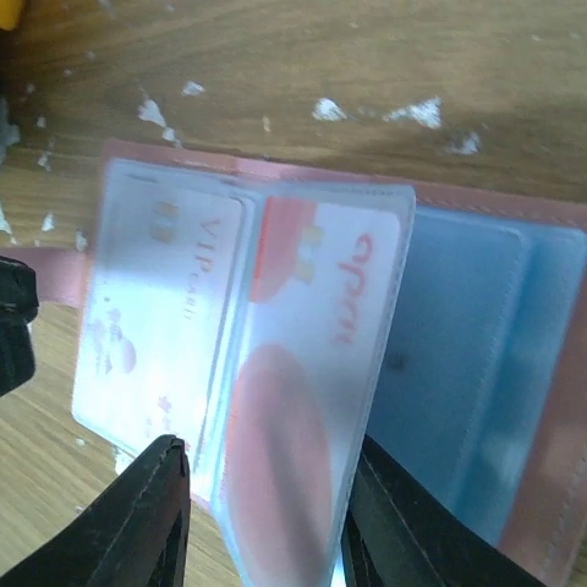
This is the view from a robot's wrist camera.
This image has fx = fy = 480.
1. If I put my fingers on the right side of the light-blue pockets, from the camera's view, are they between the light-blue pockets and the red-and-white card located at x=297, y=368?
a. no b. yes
a
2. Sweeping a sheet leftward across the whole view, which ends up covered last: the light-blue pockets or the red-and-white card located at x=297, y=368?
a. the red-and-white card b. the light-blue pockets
a
